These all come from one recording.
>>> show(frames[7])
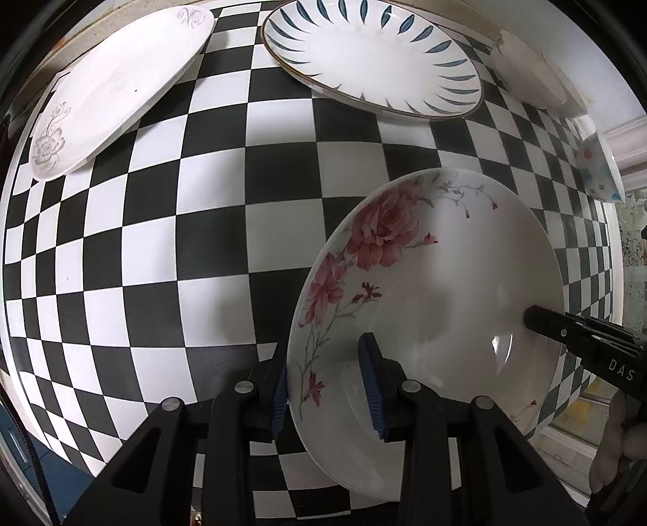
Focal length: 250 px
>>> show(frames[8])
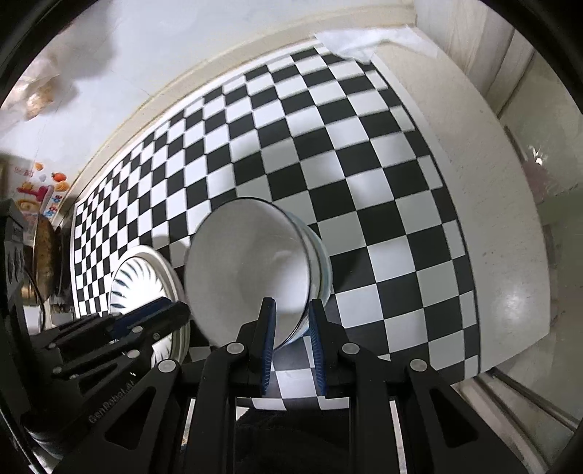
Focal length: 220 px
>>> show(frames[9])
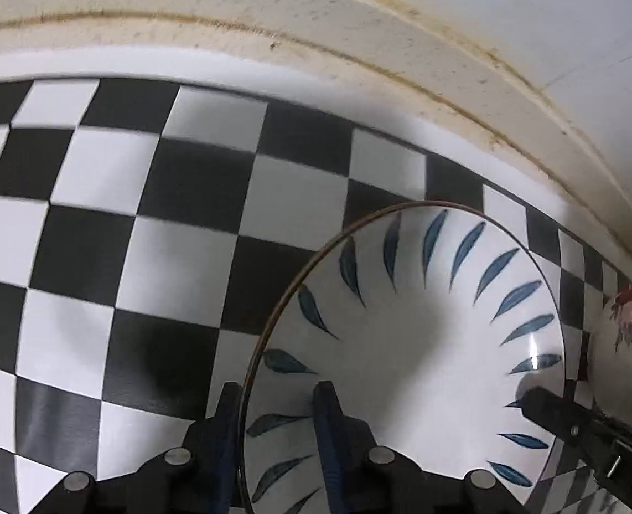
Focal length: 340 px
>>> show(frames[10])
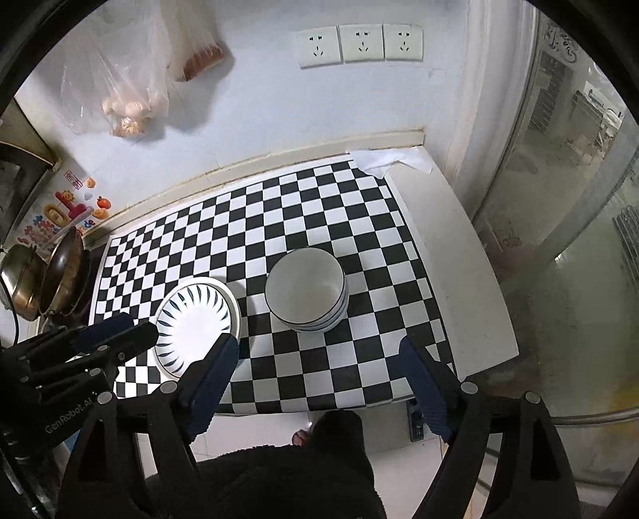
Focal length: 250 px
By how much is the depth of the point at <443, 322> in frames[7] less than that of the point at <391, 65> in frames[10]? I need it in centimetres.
23.3

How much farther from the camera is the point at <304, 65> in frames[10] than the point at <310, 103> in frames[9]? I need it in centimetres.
19.7

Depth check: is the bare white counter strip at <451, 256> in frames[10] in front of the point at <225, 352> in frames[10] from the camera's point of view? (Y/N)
N.

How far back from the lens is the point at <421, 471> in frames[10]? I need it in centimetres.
78.3

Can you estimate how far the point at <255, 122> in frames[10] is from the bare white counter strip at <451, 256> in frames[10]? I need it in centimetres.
50.2

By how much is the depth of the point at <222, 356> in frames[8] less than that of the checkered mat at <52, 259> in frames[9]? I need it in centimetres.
4.3

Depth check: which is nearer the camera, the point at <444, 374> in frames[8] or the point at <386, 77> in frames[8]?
point at <444, 374> in frames[8]

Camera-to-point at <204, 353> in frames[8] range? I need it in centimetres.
26.3

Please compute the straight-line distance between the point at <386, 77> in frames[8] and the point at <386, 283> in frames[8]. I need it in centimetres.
27.1

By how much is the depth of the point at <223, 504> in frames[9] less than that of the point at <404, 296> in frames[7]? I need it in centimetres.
6.9

